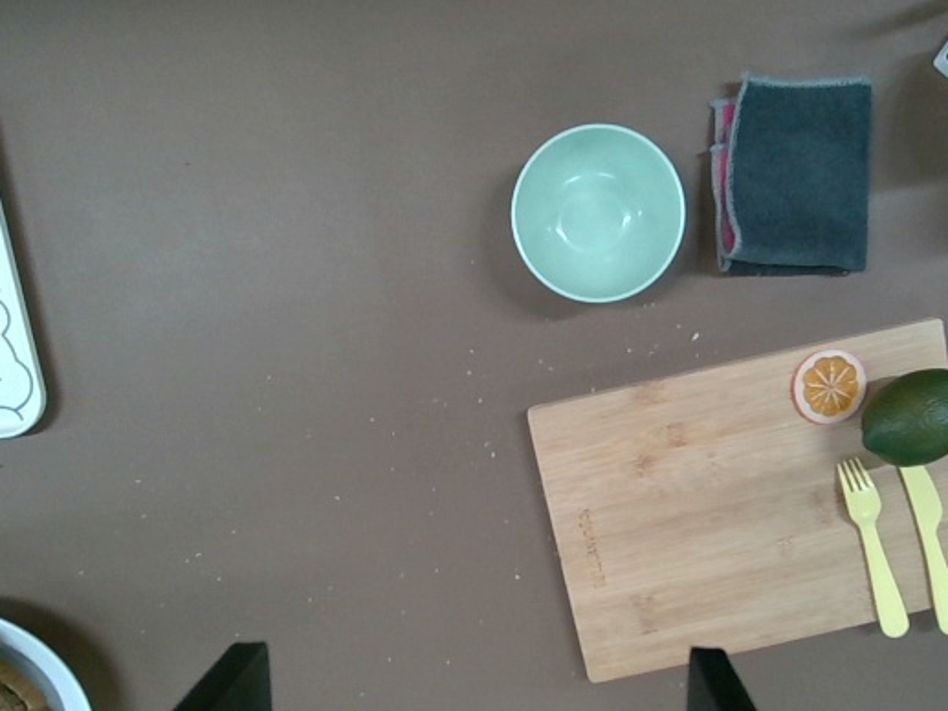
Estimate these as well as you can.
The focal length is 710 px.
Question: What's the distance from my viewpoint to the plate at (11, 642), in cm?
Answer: 56.6 centimetres

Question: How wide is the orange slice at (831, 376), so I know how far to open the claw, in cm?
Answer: 5.7 centimetres

